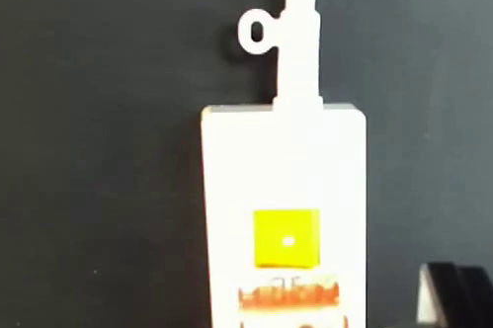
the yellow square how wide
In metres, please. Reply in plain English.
The breadth of the yellow square is about 0.020 m.

